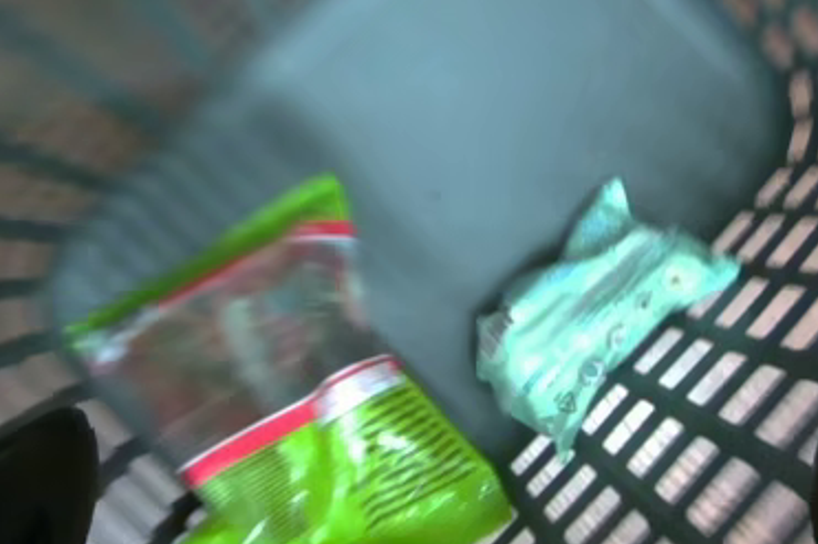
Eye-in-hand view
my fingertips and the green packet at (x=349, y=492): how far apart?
21.3cm.
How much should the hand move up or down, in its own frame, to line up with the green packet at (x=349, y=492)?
16.1cm down.
